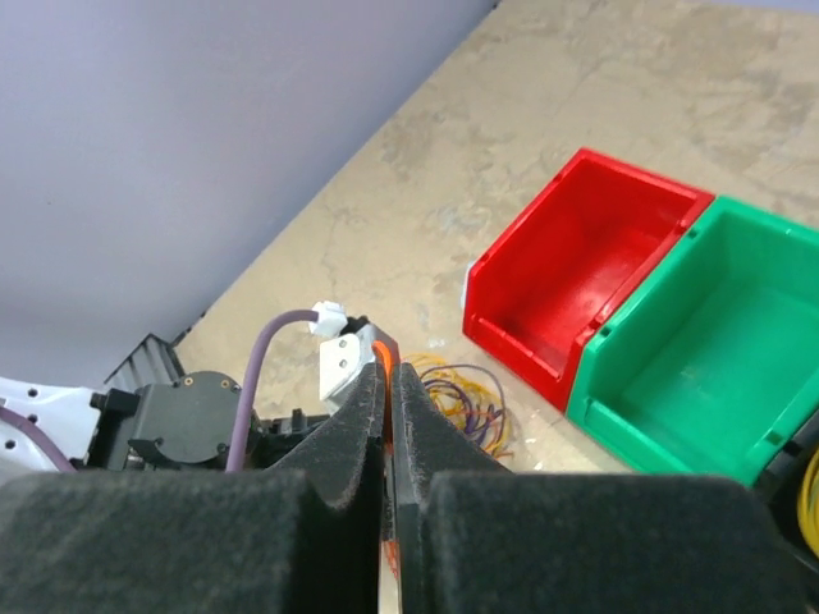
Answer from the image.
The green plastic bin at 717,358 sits 40 centimeters from the camera.
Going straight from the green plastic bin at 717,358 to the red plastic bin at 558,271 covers 15 centimeters.
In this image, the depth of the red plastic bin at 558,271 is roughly 50 centimeters.
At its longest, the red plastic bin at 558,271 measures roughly 18 centimeters.
